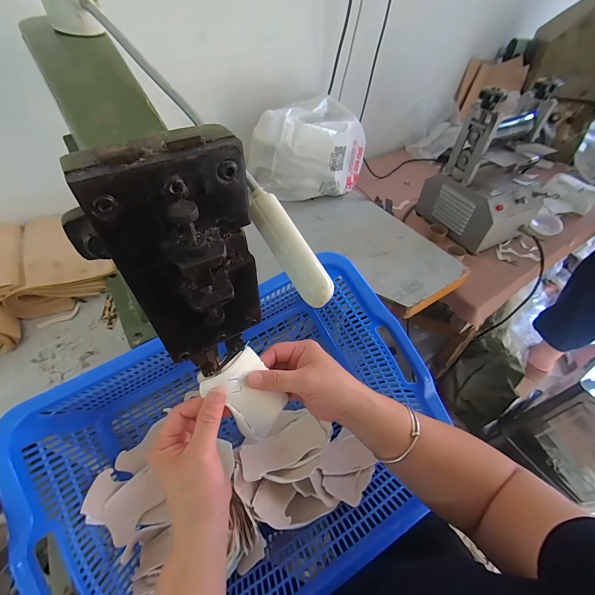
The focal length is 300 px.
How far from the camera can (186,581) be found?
237 mm

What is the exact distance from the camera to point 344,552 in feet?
1.338

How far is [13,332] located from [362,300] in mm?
540

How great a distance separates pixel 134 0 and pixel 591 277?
1373 mm

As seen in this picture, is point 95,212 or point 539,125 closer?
point 95,212

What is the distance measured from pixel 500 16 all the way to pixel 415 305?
1050mm

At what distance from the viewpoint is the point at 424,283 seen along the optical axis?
1.849 feet

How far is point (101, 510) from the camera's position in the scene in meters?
0.425

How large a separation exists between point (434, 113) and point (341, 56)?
19.33 inches

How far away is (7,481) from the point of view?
0.347m

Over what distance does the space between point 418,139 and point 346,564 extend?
1.146m

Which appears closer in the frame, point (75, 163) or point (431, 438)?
point (75, 163)

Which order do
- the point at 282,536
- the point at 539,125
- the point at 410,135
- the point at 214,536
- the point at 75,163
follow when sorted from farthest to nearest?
the point at 410,135, the point at 539,125, the point at 282,536, the point at 214,536, the point at 75,163

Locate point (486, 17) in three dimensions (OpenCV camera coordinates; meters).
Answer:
(0.580, -0.858, 0.912)

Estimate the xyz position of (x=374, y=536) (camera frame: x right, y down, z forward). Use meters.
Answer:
(0.105, 0.328, 0.408)

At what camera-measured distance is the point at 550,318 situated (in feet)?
3.357

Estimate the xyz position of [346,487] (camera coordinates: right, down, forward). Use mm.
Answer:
(81, 316, 495)

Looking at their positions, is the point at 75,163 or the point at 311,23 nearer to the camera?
the point at 75,163

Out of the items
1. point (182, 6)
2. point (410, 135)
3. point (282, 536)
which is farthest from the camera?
point (410, 135)

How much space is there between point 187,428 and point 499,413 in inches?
39.83

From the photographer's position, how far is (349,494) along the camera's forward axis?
1.586 ft

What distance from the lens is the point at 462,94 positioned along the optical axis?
101.4 centimetres

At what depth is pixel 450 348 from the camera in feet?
2.627
